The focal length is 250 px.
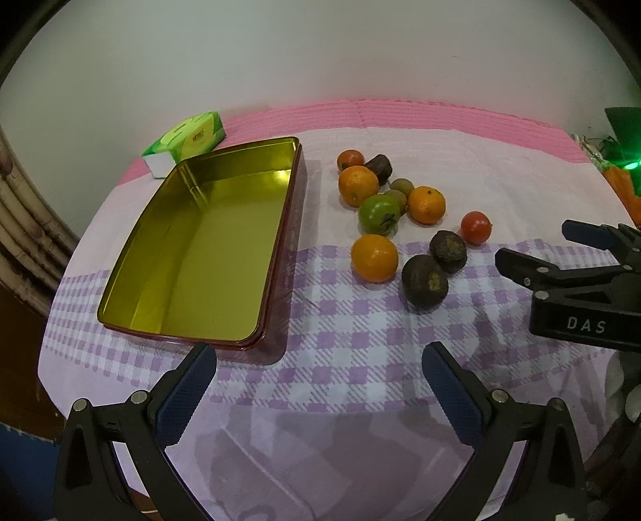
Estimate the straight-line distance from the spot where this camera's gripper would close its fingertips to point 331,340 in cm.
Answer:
4.8

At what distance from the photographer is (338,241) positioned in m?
0.225

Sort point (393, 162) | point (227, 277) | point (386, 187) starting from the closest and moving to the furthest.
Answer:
point (227, 277) < point (386, 187) < point (393, 162)

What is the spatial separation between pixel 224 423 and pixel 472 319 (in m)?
0.206

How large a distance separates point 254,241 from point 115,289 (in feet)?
0.501

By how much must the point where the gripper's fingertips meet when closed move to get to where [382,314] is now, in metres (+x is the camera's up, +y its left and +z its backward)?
(0.004, -0.048, -0.051)

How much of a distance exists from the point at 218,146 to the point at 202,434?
444 mm

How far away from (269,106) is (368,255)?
0.458 meters

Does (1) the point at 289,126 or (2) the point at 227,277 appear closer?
(2) the point at 227,277

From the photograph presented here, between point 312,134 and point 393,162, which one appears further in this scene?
point 312,134

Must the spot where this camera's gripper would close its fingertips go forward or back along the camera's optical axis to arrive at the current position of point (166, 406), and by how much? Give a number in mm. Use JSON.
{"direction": "back", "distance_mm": 69}

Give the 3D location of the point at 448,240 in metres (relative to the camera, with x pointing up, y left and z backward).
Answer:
(0.027, -0.107, -0.184)

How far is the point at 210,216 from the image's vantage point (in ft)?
0.888

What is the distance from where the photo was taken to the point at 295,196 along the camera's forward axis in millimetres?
213

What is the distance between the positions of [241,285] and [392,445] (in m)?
0.177

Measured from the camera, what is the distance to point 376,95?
41.4 cm

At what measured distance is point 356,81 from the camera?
0.390 m

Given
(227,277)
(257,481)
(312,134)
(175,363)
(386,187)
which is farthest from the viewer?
(312,134)

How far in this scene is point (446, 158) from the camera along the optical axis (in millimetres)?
284

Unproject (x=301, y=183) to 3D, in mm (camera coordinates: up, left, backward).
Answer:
(95, 19, -251)

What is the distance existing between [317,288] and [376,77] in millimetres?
464

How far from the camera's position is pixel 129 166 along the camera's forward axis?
518 millimetres

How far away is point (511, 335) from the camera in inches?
6.02

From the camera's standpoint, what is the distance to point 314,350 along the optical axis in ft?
0.567

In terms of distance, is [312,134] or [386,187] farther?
[312,134]

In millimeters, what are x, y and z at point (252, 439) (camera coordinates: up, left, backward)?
(-117, 47, -141)

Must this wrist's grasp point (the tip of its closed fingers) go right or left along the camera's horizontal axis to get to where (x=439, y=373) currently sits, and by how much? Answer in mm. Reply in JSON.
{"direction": "right", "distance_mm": 50}
